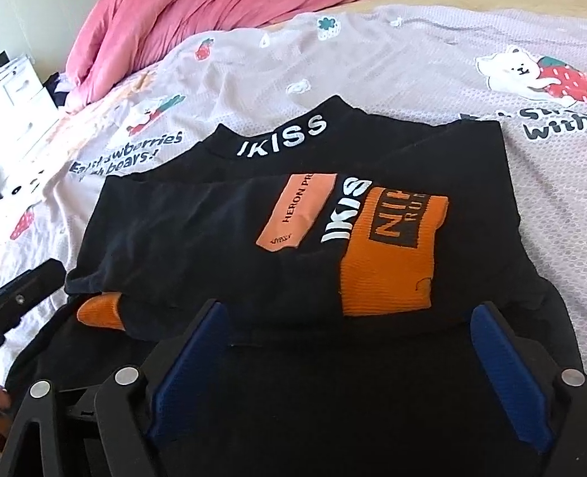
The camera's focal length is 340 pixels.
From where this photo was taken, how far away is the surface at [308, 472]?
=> Approx. 13.7 centimetres.
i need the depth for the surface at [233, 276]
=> Approx. 22.3 centimetres.
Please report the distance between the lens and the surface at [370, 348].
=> Approx. 17.0 centimetres.
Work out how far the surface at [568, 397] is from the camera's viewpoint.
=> Approx. 5.4 centimetres.
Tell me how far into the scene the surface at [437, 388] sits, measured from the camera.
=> Approx. 14.3 centimetres.
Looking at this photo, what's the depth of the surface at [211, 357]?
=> Approx. 10.4 centimetres.
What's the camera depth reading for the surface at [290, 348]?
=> Approx. 18.5 centimetres.
